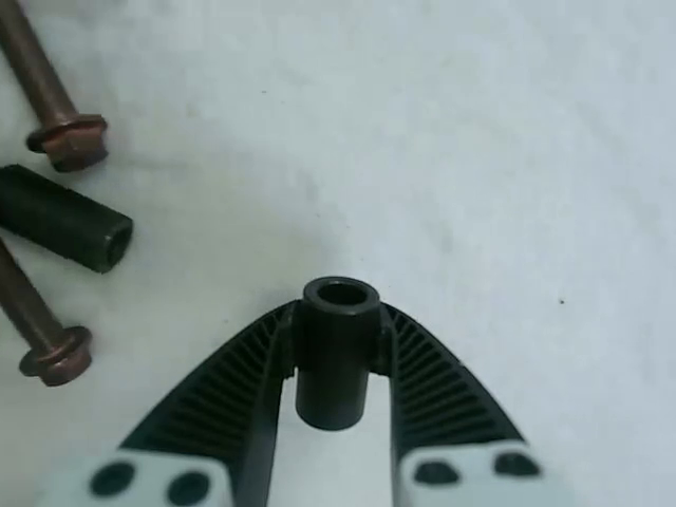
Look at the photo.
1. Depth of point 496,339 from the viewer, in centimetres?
16.1
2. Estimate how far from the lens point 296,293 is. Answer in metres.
0.155
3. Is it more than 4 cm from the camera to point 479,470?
Yes
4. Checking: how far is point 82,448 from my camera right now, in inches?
6.3
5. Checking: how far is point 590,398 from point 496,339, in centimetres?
4.2
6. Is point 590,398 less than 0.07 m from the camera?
No
